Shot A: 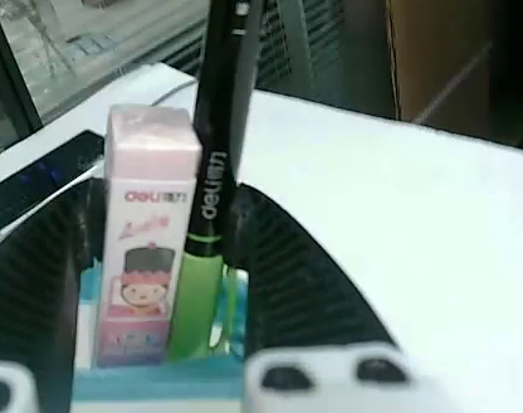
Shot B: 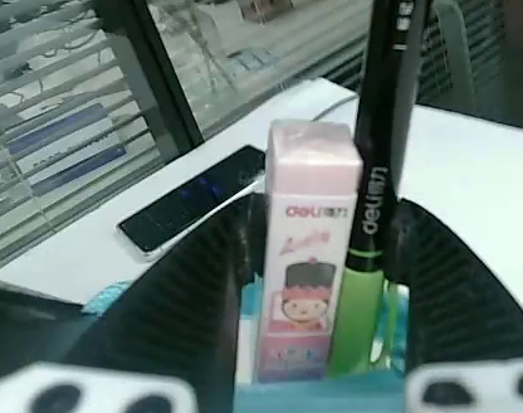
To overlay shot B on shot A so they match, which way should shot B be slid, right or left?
left
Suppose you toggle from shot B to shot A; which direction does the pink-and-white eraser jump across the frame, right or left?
left
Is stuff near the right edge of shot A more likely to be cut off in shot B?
yes
